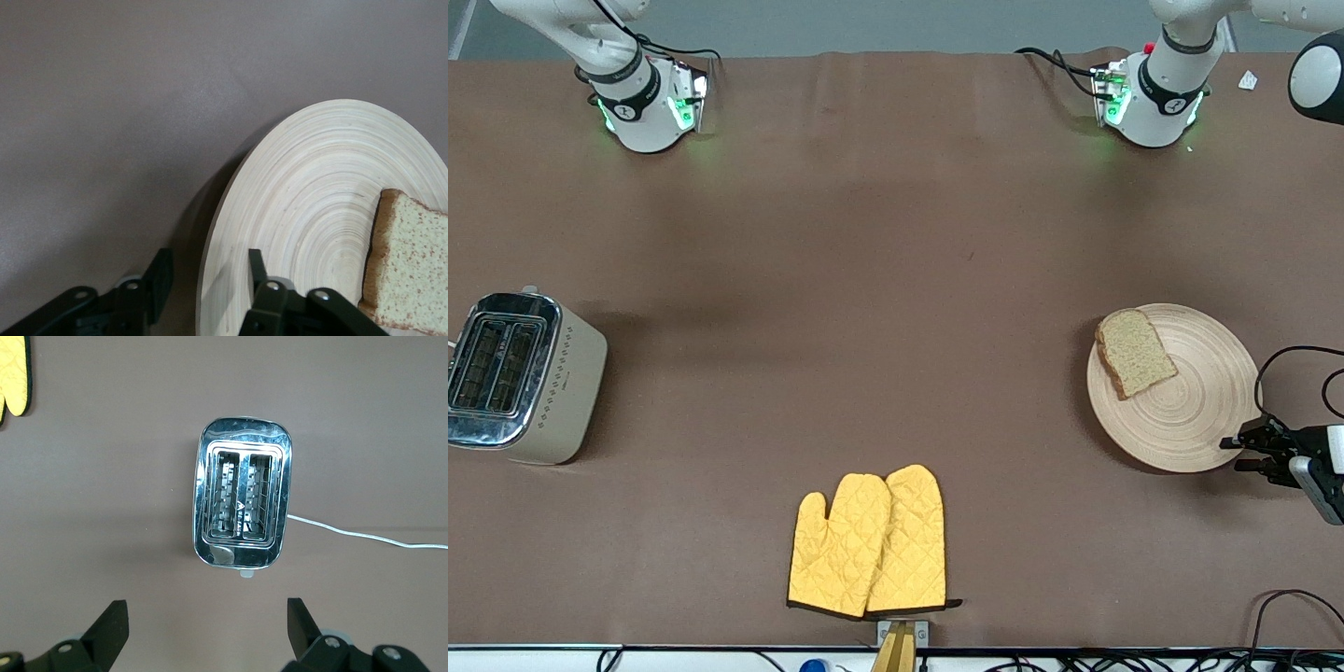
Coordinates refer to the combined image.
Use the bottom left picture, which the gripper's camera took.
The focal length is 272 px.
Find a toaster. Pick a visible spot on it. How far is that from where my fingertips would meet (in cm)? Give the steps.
Where the fingertips would meet: at (208, 603), depth: about 16.4 cm
Toaster: at (243, 500), depth: about 45.1 cm
Ahead = object depth - fingertip depth = 45.1 - 16.4 = 28.7 cm
Right of the fingertips: about 4.0 cm
Down from the fingertips: about -6.7 cm
Straight-line distance = sqrt(ahead^2 + right^2 + down^2) = sqrt(28.7^2 + 4.0^2 + (-6.7)^2) = 29.7 cm
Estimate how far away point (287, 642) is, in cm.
66.5
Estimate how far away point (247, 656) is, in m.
0.67
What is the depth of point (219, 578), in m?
0.65
